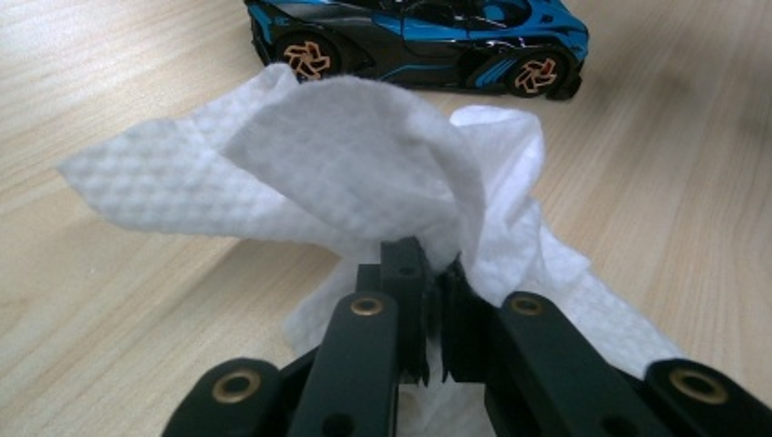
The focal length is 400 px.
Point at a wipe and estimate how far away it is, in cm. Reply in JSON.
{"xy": [346, 173], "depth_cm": 8.6}
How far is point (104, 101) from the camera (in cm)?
13.5
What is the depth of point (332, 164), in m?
0.085
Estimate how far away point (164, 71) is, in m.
0.146
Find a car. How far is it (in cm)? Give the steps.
Pixel: (419, 37)
Edges: (257, 50), (587, 50)
Size in the image = 587 - 257 = 330 px
Actual size ≈ 12.6 cm
Distance from the camera = focal length * actual size / size in the image = 400 * 12.6 / 330 = 15.3 cm
